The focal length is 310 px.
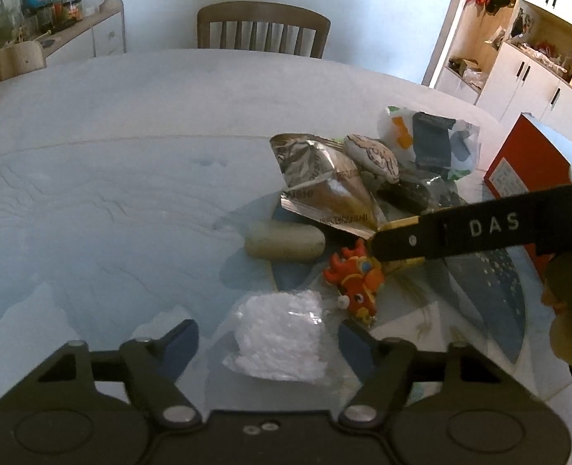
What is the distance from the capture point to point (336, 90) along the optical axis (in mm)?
413

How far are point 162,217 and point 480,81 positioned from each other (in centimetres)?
282.7

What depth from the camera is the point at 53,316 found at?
0.453 feet

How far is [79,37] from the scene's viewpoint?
1.644 ft

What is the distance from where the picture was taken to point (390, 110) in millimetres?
262

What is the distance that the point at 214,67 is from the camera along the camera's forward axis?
0.401m

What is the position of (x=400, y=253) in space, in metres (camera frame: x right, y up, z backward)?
(0.065, -0.011, -0.162)

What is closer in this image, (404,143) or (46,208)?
(46,208)

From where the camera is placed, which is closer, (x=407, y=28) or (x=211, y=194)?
(x=211, y=194)

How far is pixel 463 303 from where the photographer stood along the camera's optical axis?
0.200m

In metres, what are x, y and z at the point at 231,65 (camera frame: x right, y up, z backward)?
(-0.082, 0.258, -0.410)

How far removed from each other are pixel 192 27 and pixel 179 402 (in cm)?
116.8

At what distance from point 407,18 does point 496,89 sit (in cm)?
148.5

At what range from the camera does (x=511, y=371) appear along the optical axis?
167 millimetres

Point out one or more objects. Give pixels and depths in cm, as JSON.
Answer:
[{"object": "table", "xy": [112, 178], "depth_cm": 21.8}]

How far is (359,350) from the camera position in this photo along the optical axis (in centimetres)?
10.4

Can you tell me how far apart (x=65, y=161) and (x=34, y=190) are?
0.142 ft

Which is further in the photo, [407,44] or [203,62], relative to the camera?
[407,44]
